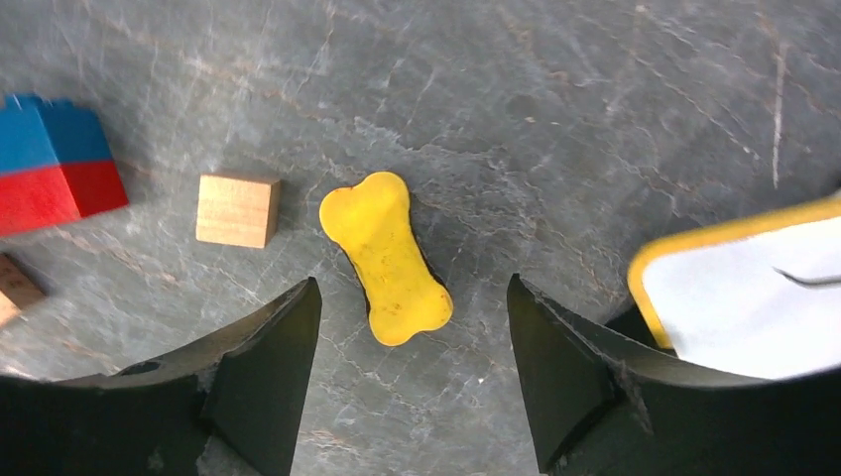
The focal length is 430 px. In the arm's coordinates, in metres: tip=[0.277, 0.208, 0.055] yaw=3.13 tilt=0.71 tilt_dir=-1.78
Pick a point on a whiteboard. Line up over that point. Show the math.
Whiteboard: at (738, 298)
Going straight down, the gripper lands at: (403, 266)
Offset right in the image ~ 0.132 m
Offset up in the image ~ -0.011 m
Image right, in the arm's axes = (cos(yaw), sin(yaw)) = (cos(3.13), sin(3.13)) = (-1.000, 0.012)
Image up, in the arm's axes = (-sin(yaw), cos(yaw)) = (-0.012, -1.000)
Move = offset right * image right + offset up * image up = 0.132 * (-1.000, 0.012) + (-0.011) * (-0.012, -1.000) = (-0.132, 0.013) m
Goal = tip + move = (0.277, 0.208) + (-0.132, 0.013) = (0.145, 0.221) m
Distance to move = sqrt((-0.132)**2 + 0.013**2) = 0.133 m
Lined up already (within 0.02 m)? 0.133 >= 0.02, so no
